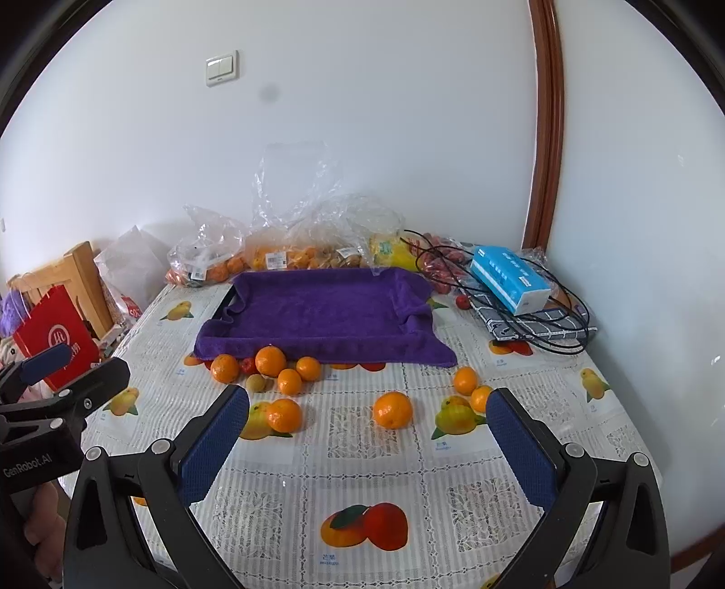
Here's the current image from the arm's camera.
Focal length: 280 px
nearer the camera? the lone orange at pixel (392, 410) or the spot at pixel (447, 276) the lone orange at pixel (392, 410)
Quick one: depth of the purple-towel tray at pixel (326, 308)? about 19.3 inches
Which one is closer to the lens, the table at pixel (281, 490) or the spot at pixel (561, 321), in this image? the table at pixel (281, 490)
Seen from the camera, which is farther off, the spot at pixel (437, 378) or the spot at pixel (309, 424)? the spot at pixel (437, 378)
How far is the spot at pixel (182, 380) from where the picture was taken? about 13.7 inches
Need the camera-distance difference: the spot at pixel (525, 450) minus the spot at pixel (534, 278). about -14.7 inches
